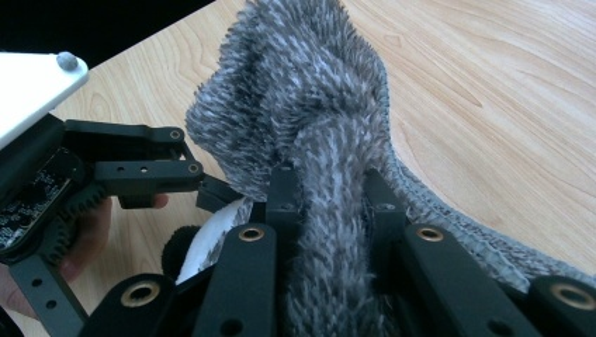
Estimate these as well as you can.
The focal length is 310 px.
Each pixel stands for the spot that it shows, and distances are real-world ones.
Q1. How far is the spot at [316, 211] located from the spot at [495, 34]?
A1. 27.9 cm

Q2. What's the distance to the spot at [495, 34] from the camera position?
A2. 26.3 cm

Q3. What's the distance from my viewpoint to the spot at [433, 190]?
A3. 21.1 cm

Q4. is the camera less than 5 cm away from the spot at [45, 246]
Return a boolean.
A4. false

Q5. Which has more distance from the camera: the spot at [135, 195] or the spot at [359, 180]?
A5. the spot at [135, 195]

